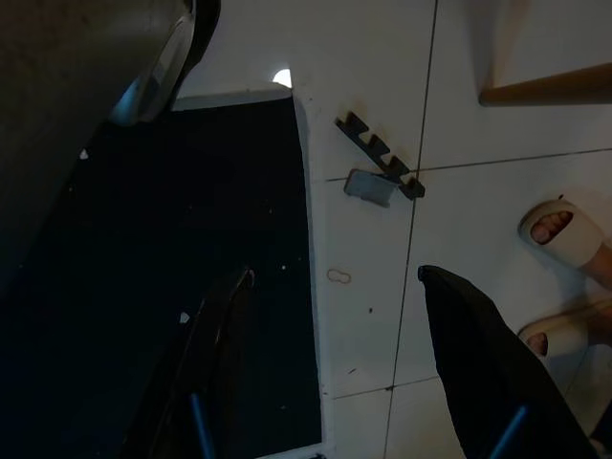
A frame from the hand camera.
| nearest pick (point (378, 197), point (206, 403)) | point (206, 403) |
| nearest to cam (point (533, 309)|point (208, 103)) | point (208, 103) |
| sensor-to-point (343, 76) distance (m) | 0.570 |
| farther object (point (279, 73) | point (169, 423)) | point (279, 73) |
